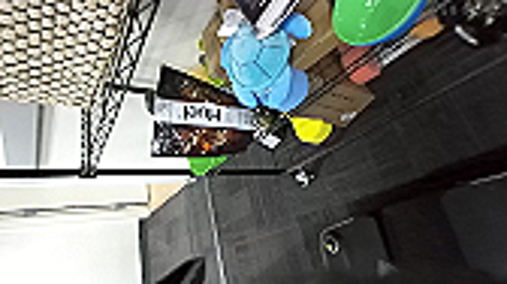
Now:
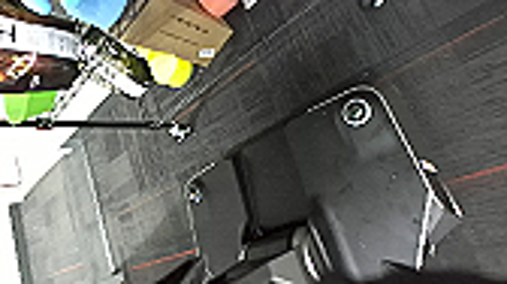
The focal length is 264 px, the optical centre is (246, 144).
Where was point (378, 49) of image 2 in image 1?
out of view
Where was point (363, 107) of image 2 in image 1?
out of view
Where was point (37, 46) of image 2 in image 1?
[232, 123]
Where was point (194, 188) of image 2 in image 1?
[332, 240]
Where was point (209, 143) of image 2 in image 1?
[334, 191]
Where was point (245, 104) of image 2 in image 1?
[376, 158]
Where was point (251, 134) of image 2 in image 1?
[383, 188]
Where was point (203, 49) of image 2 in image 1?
[346, 113]
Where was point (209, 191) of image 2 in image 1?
[349, 245]
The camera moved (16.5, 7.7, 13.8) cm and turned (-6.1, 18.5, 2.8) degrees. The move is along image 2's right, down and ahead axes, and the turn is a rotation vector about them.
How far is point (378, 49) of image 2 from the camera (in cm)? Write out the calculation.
In image 1: out of view, so can't triangulate
Estimated depth ~ 78.0 cm
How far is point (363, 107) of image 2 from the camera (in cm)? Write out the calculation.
In image 1: out of view, so can't triangulate
Estimated depth ~ 54.0 cm
